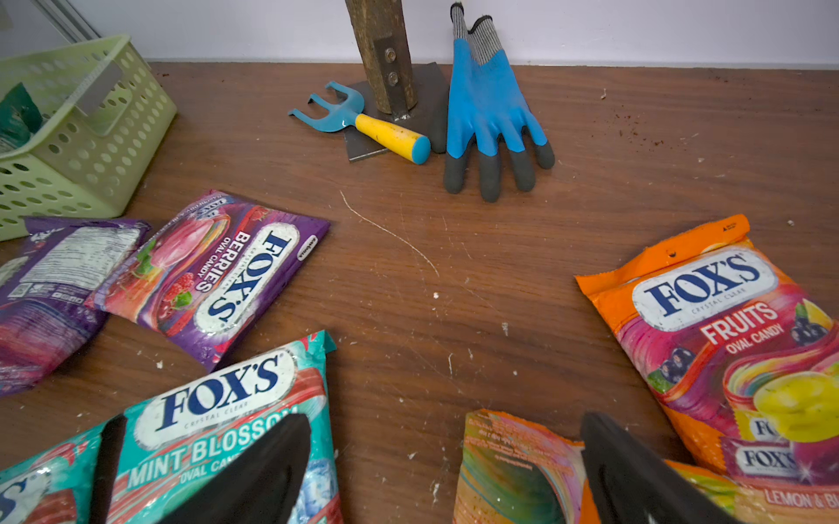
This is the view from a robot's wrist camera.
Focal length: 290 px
### To end up at the blue glove at pixel <487, 106>, should the orange bag at pixel <729, 343> be nudged left or right?
left

### For a robot that picked up the pale green basket at pixel <100, 155>, which way would it carry it to reach the orange bag at pixel <729, 343>, left or right in the frame?
right

### Which way does the pale green basket at pixel <100, 155> need to move relative to the camera to reach the orange bag at pixel <729, 343>, farther or closer?
closer

### Which vertical direction, in this photo, should the gripper move to close the distance between itself and the pale green basket at pixel <100, 155>?
up

### With respect to the picture, does the pale green basket at pixel <100, 155> head down or up to reach the orange bag at pixel <729, 343>?
down

### Will the fingertips stop short of the blue glove at pixel <487, 106> if the gripper is pushed forward 400 mm? (Y/N)
N

### If the blue glove at pixel <487, 106> is your reference, is the orange bag at pixel <729, 343> up or down in this image?
down

